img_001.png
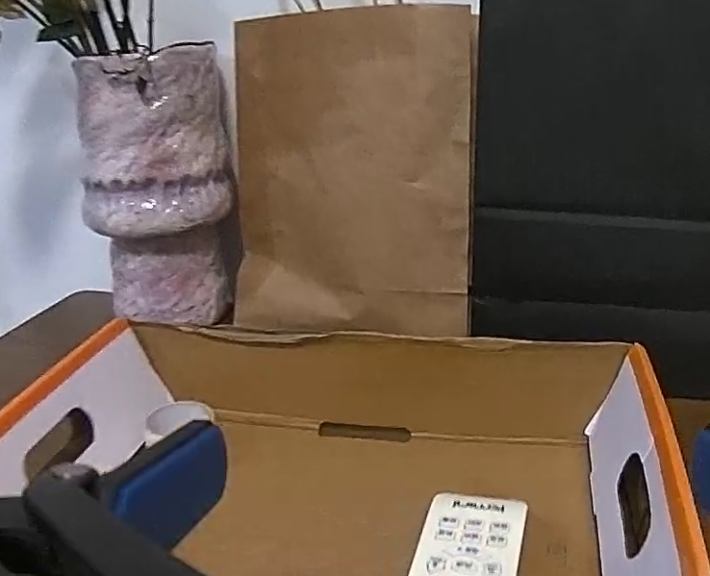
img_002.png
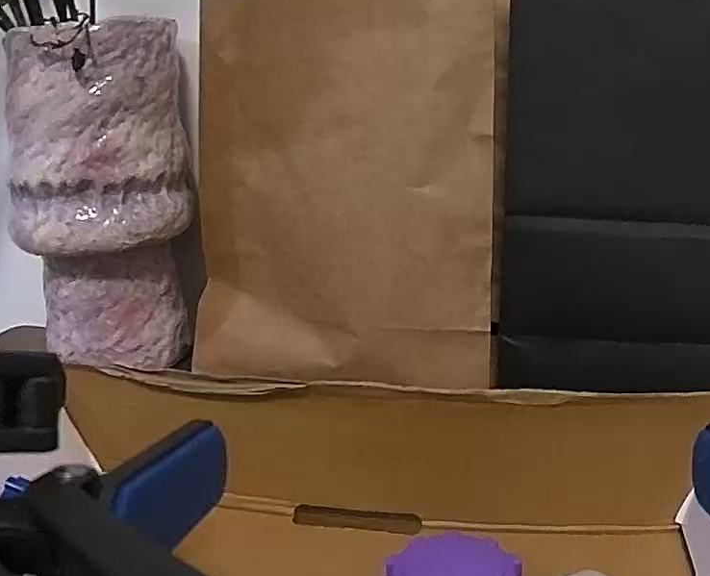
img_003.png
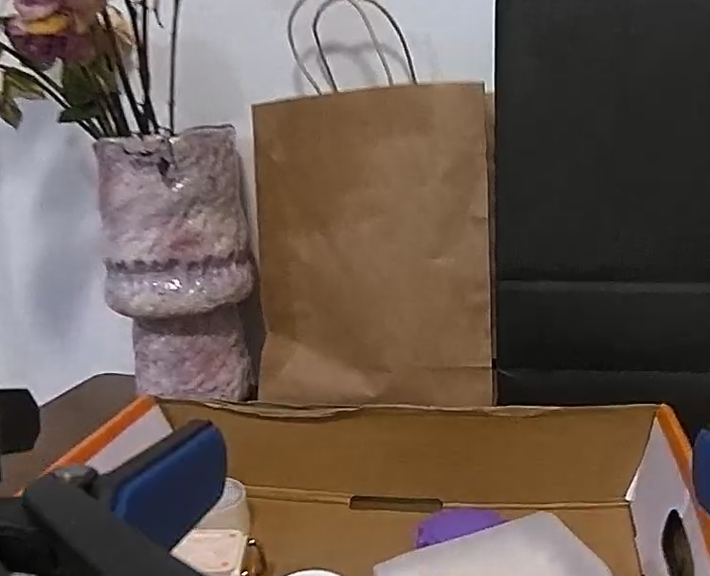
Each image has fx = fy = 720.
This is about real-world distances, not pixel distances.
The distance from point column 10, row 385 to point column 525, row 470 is 695 mm.
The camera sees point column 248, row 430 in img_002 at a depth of 320 mm.
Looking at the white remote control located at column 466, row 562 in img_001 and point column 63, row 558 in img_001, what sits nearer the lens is point column 63, row 558 in img_001.
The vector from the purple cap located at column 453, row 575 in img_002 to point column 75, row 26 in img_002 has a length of 367 mm.
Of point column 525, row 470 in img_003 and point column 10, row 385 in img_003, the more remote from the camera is point column 10, row 385 in img_003.
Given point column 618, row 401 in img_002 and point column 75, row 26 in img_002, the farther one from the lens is point column 75, row 26 in img_002.
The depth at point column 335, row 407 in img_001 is 454 mm.
